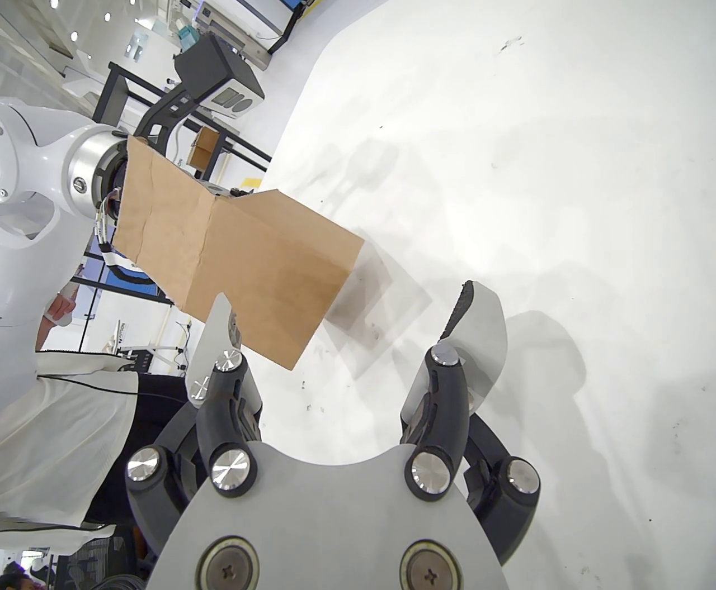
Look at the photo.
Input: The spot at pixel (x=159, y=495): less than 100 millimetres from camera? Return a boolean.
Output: true
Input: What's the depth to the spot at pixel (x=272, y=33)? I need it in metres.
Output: 3.031 metres
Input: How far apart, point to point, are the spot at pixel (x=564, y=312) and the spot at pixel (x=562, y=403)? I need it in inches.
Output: 1.5 inches
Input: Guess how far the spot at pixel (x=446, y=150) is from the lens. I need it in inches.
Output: 7.4 inches
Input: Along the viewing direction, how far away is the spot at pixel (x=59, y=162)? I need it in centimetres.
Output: 17.5 centimetres
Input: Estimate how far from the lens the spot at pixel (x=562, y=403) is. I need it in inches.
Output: 4.1 inches
